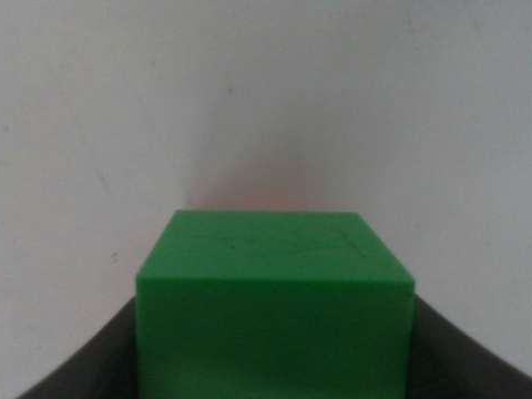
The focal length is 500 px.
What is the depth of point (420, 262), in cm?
19.6
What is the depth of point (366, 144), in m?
0.189
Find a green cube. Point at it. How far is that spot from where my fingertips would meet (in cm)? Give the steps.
Where the fingertips would meet: at (273, 322), depth: about 11.9 cm
Green cube: at (276, 288), depth: about 9.7 cm
Ahead = object depth - fingertip depth = 9.7 - 11.9 = -2.2 cm
Right of the fingertips: about 0.0 cm
Down from the fingertips: about -1.2 cm
Distance = sqrt(ahead^2 + right^2 + down^2) = sqrt((-2.2)^2 + 0.0^2 + (-1.2)^2) = 2.5 cm
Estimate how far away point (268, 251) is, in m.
0.121
